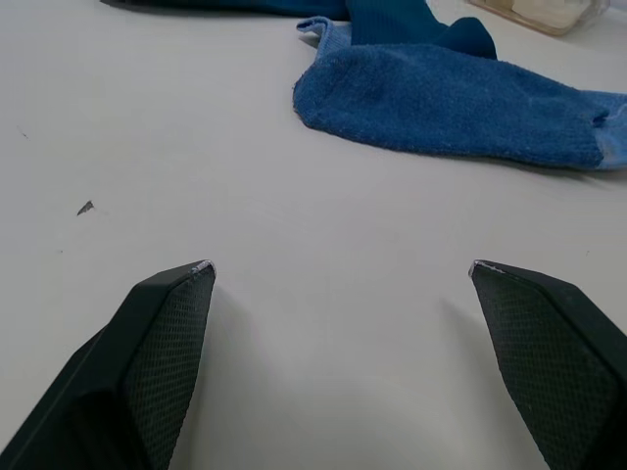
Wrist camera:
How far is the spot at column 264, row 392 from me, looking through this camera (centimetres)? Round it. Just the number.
10
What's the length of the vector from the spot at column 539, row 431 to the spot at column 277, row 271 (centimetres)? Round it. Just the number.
8
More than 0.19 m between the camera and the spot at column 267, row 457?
Nope
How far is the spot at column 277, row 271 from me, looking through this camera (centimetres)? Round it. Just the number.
12
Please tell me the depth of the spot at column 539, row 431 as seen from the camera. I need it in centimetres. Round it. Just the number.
7
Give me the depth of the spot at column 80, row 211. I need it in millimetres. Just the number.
121
